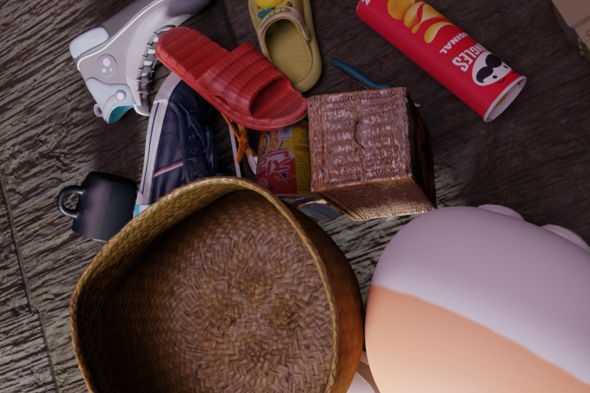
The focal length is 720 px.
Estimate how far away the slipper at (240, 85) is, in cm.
97.7
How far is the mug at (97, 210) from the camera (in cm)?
110.3
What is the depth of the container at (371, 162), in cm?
86.4
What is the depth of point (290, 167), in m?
0.928
